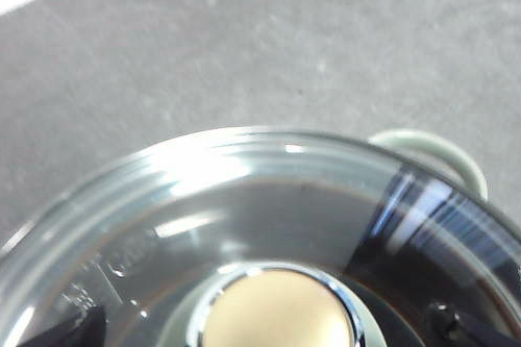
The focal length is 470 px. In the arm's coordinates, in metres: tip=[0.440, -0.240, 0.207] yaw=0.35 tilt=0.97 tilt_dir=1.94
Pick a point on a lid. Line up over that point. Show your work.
Lid: pixel (200, 203)
Going straight down, the gripper lands at: (266, 318)
Gap right in the picture ~ -0.033 m
Gap up in the picture ~ 0.084 m
Picture right, in the arm's axes = (cos(yaw), sin(yaw)) = (cos(0.35), sin(0.35)) = (0.939, 0.343)
Picture up, in the arm's axes = (-sin(yaw), cos(yaw)) = (-0.343, 0.939)
Move = gap right * picture right + gap up * picture up = -0.033 * (0.939, 0.343) + 0.084 * (-0.343, 0.939) = (-0.060, 0.068) m
Target = tip + move = (0.440, -0.240) + (-0.060, 0.068) = (0.380, -0.172) m
Length of the move = sqrt((-0.060)**2 + 0.068**2) = 0.091 m
Lined up before moving (within 0.02 m)? 0.091 >= 0.02, so no
